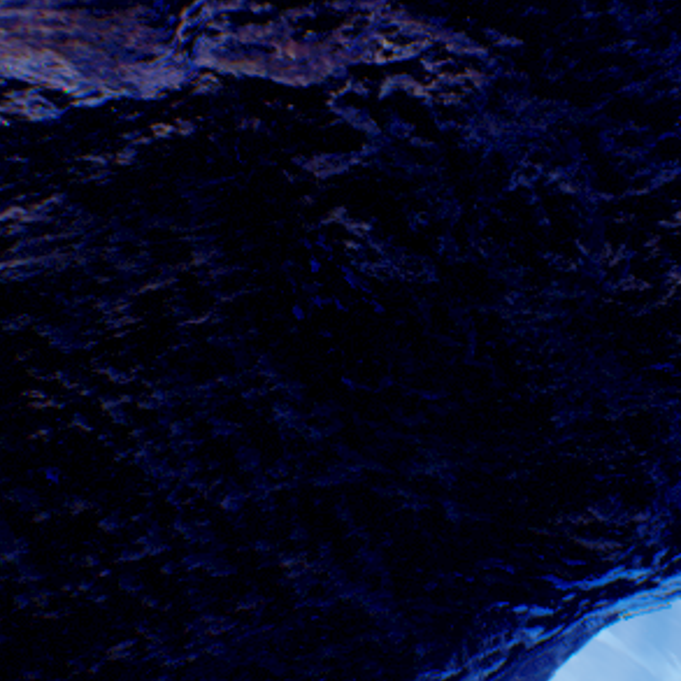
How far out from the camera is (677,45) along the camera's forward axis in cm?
162

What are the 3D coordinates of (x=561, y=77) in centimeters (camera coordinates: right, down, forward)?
(52, -61, 168)

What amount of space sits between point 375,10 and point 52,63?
2.53ft

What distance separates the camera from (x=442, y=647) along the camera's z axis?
1.92 metres

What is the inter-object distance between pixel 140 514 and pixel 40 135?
0.87 m

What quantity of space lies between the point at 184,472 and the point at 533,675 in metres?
3.41

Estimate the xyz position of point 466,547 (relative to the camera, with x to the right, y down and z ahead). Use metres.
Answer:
(0.32, 0.52, 1.83)

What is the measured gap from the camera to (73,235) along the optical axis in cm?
175

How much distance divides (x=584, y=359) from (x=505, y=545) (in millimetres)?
504

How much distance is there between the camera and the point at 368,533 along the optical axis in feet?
6.01

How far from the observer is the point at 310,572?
1.82m

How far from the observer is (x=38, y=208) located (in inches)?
68.7

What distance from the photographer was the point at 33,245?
1750 millimetres

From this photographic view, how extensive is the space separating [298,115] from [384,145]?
20cm

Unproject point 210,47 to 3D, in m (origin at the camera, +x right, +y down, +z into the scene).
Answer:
(-0.27, -0.65, 1.76)

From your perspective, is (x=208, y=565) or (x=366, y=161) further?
(x=208, y=565)

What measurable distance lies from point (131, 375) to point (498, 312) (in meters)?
0.82

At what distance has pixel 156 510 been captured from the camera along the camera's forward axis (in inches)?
69.5

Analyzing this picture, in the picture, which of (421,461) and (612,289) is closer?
(612,289)

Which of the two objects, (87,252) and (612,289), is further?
(87,252)

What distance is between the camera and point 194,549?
178 centimetres
